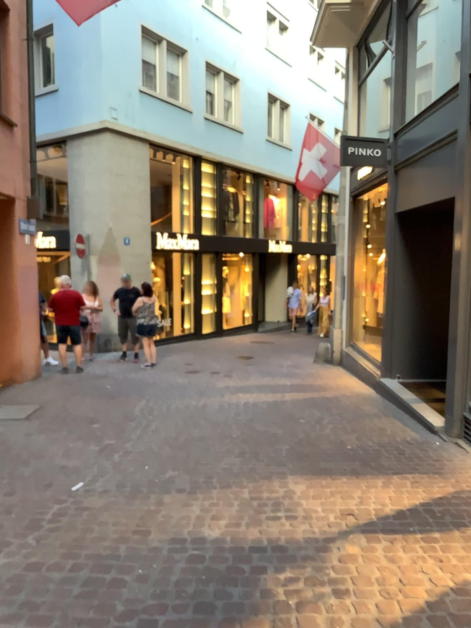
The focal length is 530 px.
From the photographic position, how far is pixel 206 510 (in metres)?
3.33

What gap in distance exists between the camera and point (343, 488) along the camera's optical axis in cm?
368

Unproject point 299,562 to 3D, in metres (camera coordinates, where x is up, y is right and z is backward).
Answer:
(-1.27, 0.32, -2.64)

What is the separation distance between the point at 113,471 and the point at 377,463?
6.81 feet

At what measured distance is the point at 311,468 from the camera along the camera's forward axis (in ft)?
13.6

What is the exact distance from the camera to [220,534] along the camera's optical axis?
117 inches

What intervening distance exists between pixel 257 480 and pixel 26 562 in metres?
1.72

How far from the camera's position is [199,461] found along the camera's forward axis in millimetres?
4355

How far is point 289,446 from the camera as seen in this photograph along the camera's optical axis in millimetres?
4762

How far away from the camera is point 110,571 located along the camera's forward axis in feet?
8.41

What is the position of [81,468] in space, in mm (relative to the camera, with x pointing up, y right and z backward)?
(-1250, -1188, -4109)

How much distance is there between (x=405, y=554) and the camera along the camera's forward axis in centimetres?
271

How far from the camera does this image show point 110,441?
4883 mm

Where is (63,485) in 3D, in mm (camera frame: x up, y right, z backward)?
(-1254, -1198, -3727)

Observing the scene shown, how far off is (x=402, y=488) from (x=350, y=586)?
141cm
